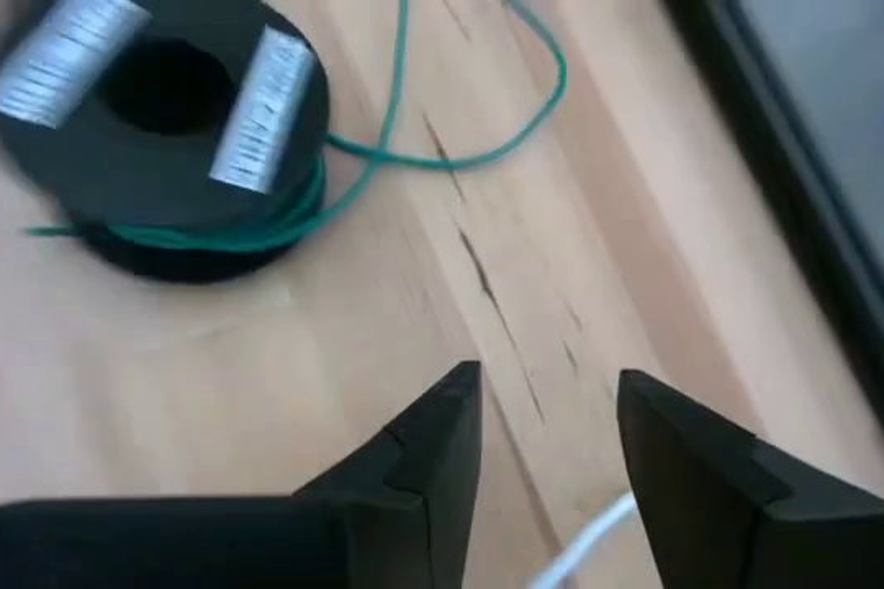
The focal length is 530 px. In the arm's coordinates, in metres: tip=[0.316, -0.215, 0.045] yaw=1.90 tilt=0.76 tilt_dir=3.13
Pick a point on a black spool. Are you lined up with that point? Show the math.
Black spool: pixel (120, 164)
Where the gripper would land if lowered vertically: (486, 416)
Gap right in the image ≈ -0.090 m
Gap up in the image ≈ 0.041 m
Image right, in the arm's axes = (cos(yaw), sin(yaw)) = (cos(1.90), sin(1.90)) = (-0.323, 0.946)
Image up, in the arm's axes = (-sin(yaw), cos(yaw)) = (-0.946, -0.323)
Move = gap right * image right + gap up * image up = -0.090 * (-0.323, 0.946) + 0.041 * (-0.946, -0.323) = (-0.010, -0.098) m
Goal = tip + move = (0.316, -0.215) + (-0.010, -0.098) = (0.306, -0.313) m
Distance to move = sqrt((-0.010)^2 + (-0.098)^2) = 0.099 m
Lined up (within 0.02 m)? 0.099 >= 0.02, so no
